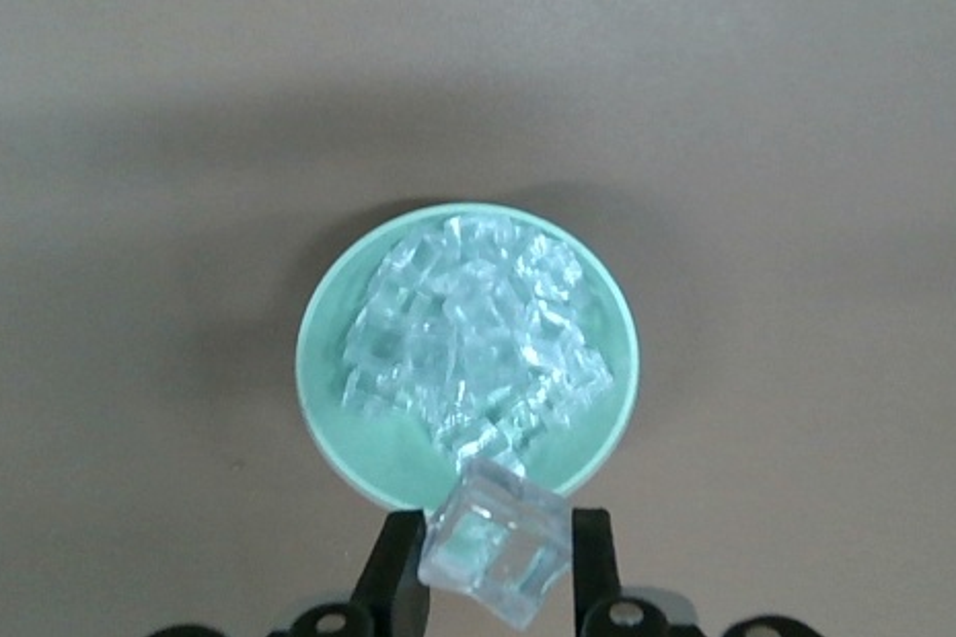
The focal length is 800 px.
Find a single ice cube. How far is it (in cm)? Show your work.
Location: (494, 543)
Opposite edges: (439, 512), (559, 576)
Size in the image = √((559 − 439)² + (576 − 512)²) = 136 px
True size ≈ 3.0 cm
Depth = focal length × true size / size in the image = 800 × 3.0 / 136 = 17.6 cm
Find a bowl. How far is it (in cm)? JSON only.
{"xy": [329, 414], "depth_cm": 32.4}
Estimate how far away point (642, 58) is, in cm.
34.0
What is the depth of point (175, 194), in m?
0.34
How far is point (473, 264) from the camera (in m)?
0.32
